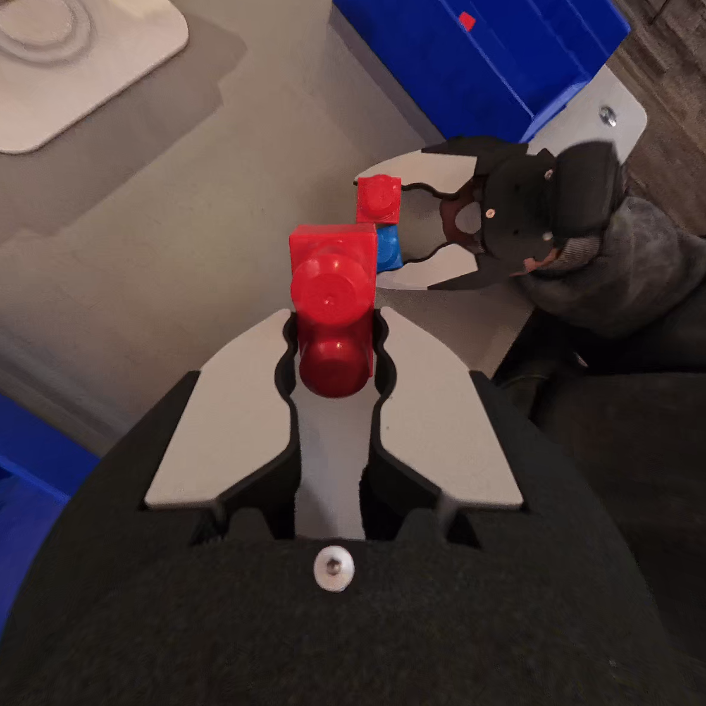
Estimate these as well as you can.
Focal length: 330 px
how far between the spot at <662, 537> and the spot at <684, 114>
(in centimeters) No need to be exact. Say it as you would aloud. Two hundred fifty centimetres
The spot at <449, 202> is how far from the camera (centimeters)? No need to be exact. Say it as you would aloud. Twenty-nine centimetres
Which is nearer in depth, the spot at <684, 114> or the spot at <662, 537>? The spot at <662, 537>
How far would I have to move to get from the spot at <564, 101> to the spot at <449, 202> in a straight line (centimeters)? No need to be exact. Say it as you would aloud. Twenty-nine centimetres
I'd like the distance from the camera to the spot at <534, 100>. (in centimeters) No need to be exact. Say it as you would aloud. Forty-six centimetres
